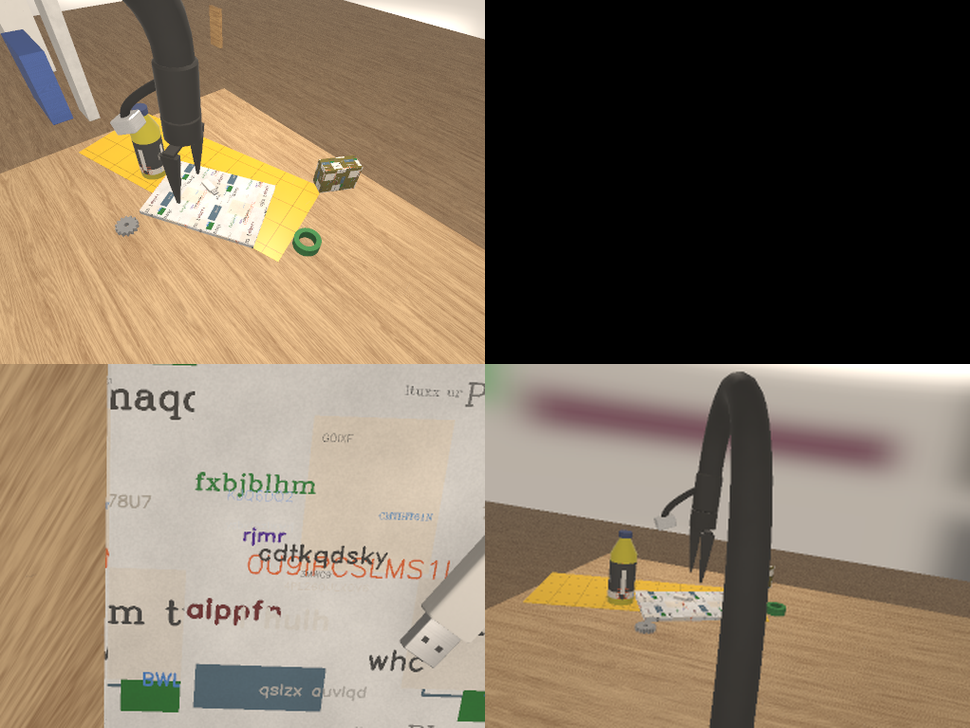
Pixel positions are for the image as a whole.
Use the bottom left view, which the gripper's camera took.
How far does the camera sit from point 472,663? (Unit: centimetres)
22.8 cm

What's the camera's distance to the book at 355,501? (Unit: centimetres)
20.6 cm

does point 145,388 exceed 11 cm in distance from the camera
yep

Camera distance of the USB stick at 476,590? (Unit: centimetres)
21.0 cm

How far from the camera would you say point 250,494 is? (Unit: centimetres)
20.2 cm

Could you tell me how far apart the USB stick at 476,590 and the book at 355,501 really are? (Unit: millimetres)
42 mm

